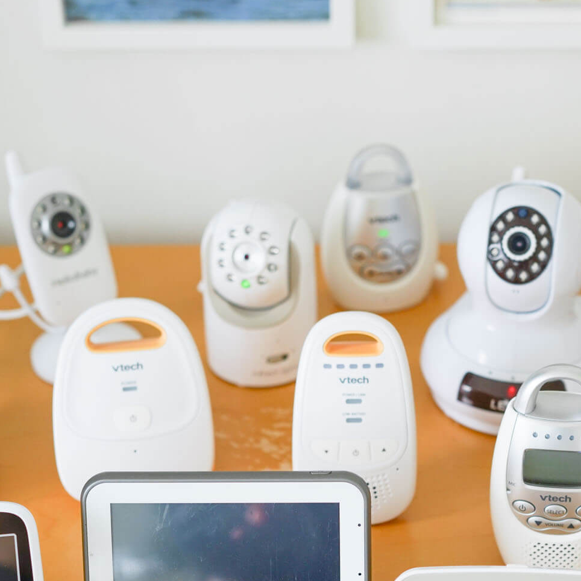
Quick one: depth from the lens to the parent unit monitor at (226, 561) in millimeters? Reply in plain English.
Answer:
The parent unit monitor at (226, 561) is at a depth of 798 mm.
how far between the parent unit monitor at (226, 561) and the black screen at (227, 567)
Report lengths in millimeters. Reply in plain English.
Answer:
Measured point to point, the parent unit monitor at (226, 561) and the black screen at (227, 567) are 3 mm apart.
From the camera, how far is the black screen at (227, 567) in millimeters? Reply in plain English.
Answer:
Measured from the camera, the black screen at (227, 567) is 799 mm away.
